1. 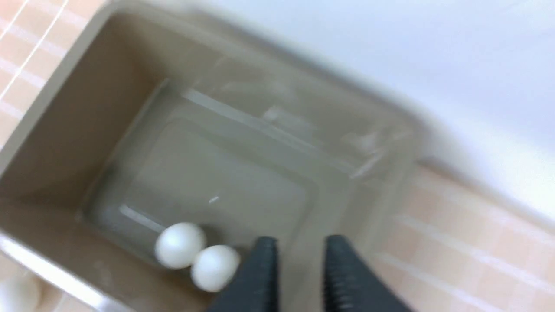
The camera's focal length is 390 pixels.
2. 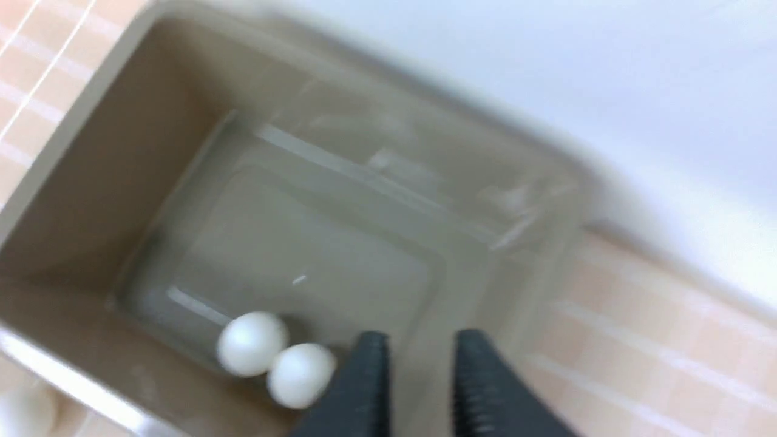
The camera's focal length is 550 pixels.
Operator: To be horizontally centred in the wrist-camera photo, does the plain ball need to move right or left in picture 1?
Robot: Right.
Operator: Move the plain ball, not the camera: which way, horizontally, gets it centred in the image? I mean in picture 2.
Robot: Right.
